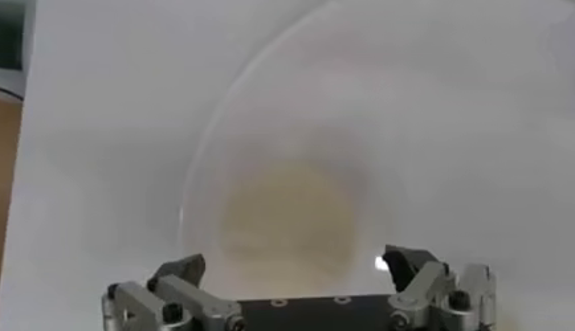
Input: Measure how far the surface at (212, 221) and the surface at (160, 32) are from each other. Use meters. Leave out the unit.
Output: 0.123
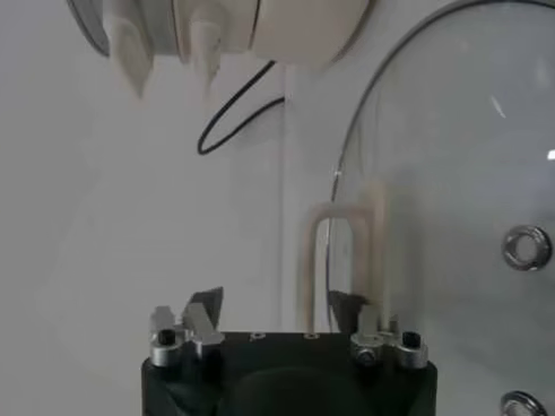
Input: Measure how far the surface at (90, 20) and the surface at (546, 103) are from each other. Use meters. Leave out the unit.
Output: 0.288
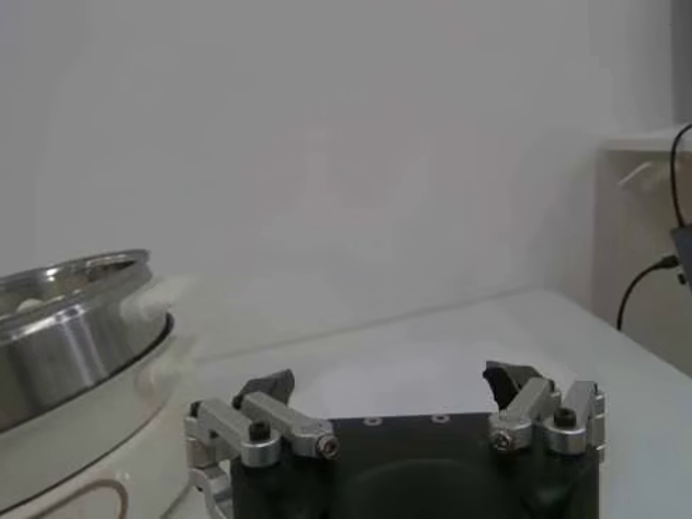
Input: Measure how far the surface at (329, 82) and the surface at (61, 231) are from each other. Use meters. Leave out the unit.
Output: 0.430
